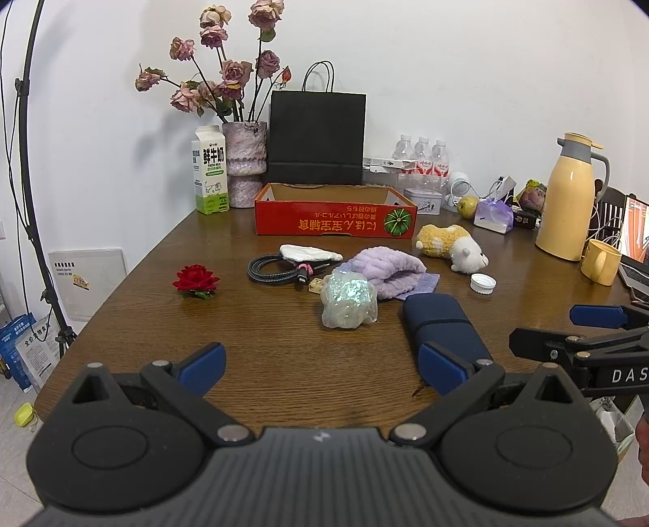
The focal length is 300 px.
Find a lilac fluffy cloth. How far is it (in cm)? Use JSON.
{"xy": [393, 271], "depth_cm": 36.8}
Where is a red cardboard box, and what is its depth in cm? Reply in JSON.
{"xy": [284, 209], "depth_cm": 58.5}
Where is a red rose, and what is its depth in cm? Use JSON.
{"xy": [194, 277], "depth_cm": 36.8}
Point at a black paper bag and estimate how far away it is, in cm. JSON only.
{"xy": [316, 132], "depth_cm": 75.3}
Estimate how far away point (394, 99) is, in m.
0.825
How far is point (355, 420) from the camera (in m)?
0.221
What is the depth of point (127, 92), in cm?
71.3
